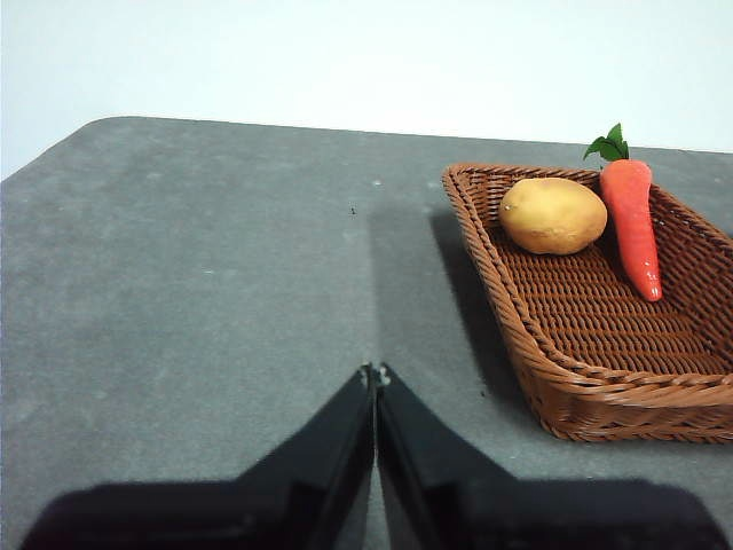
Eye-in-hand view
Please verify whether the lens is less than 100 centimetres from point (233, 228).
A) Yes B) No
A
